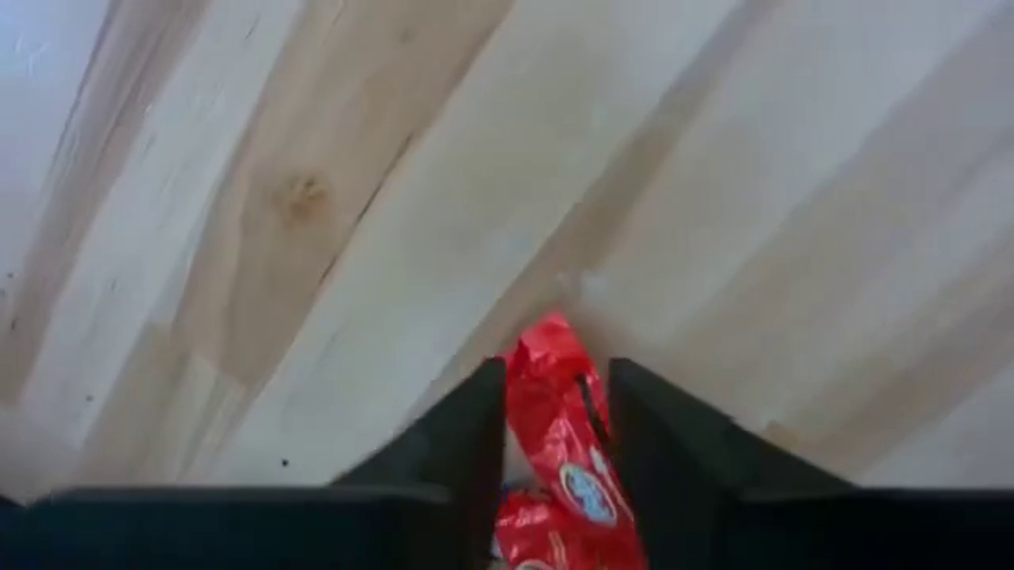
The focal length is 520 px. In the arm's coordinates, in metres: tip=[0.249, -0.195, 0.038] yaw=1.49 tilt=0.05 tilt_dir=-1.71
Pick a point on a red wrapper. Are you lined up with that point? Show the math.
Red wrapper: at (550, 363)
Spot straight below the gripper: (554, 300)
Gap right in the image ≈ -0.001 m
Gap up in the image ≈ -0.011 m
Image right, in the arm's axes = (cos(yaw), sin(yaw)) = (cos(1.49), sin(1.49)) = (0.081, 0.997)
Image up, in the arm's axes = (-sin(yaw), cos(yaw)) = (-0.997, 0.081)
Move = gap right × image right + gap up × image up = -0.001 × (0.081, 0.997) + (-0.011) × (-0.997, 0.081) = (0.011, -0.002) m
Target = tip + move = (0.249, -0.195) + (0.011, -0.002) = (0.260, -0.197) m
Distance to move = √(0.011² + (-0.002)²) = 0.011 m
Lined up (within 0.02 m)? 0.011 < 0.02, so yes
